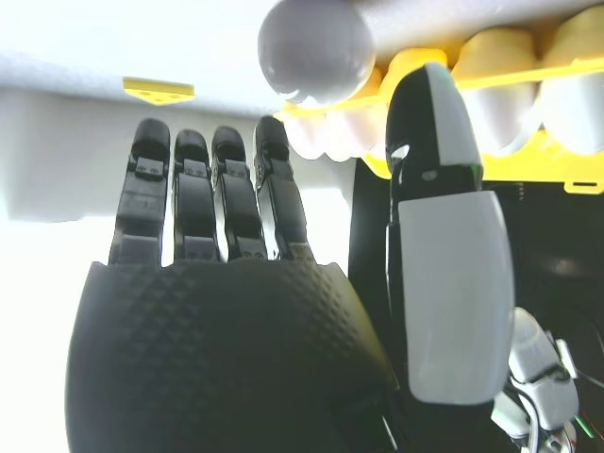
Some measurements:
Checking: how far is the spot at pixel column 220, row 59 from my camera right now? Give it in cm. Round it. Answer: 20 cm.
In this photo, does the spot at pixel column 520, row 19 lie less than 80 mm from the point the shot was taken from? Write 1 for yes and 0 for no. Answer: 0
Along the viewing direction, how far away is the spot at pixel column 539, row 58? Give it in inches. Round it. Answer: 6 in.
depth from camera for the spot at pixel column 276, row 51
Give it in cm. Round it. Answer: 12 cm.
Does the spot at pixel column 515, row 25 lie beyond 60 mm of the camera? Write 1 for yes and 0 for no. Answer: 1
